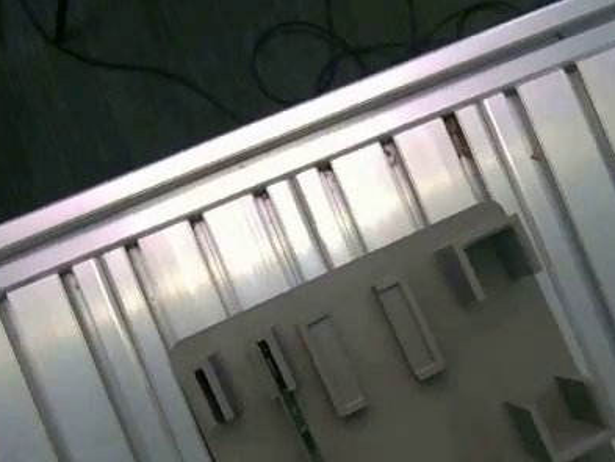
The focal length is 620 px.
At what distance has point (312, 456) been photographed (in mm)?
332

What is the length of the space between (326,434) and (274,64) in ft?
3.292

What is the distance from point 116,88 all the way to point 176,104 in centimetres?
11.8

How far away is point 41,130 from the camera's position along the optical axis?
4.002ft

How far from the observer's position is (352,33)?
1.249 metres

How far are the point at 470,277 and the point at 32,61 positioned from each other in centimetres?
116.2

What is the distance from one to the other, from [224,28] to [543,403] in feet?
3.517

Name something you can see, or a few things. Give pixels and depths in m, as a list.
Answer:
- grey holder block (459, 429): 0.336 m

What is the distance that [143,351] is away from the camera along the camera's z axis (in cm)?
35.1

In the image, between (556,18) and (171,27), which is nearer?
(556,18)

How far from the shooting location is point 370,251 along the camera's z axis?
35.8 cm

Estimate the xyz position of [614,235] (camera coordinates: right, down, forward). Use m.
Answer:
(0.181, 0.003, 0.359)

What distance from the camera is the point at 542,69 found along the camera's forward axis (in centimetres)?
37.2

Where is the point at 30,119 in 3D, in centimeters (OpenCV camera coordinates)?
(-52.7, -20.9, 122.3)

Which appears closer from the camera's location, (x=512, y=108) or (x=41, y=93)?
(x=512, y=108)

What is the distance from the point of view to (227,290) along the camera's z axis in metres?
0.358

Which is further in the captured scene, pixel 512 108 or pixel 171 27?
pixel 171 27

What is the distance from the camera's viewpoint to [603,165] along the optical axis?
0.366m
